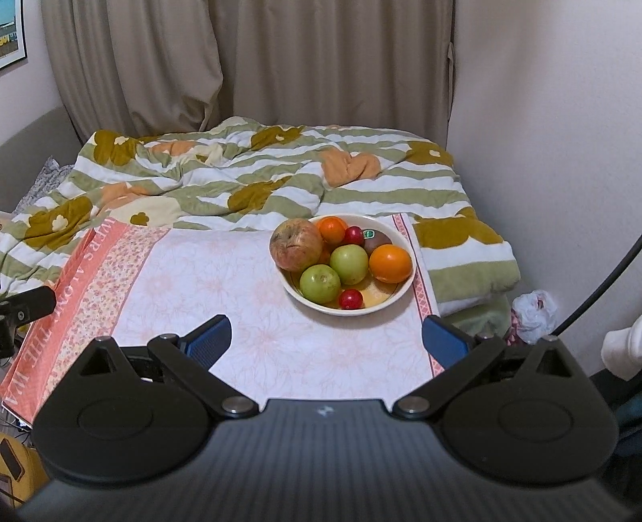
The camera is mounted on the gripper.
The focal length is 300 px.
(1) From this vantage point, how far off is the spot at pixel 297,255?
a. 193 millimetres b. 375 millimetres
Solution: b
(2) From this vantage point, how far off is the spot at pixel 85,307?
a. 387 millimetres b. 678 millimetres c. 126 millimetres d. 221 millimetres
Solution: a
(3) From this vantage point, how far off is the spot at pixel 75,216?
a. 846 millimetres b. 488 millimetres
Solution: a
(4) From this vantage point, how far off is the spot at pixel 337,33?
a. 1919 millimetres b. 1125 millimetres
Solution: b
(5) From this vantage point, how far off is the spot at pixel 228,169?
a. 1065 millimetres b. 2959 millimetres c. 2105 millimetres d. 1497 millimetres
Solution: a
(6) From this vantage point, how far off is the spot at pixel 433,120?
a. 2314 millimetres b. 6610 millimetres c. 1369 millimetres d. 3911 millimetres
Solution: c
